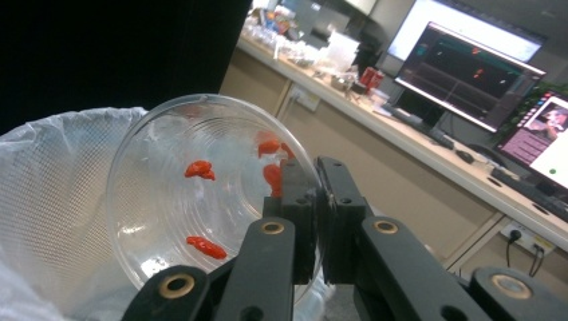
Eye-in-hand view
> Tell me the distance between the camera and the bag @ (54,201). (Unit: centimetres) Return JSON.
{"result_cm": 25}
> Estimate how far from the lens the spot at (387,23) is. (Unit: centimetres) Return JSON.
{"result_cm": 350}
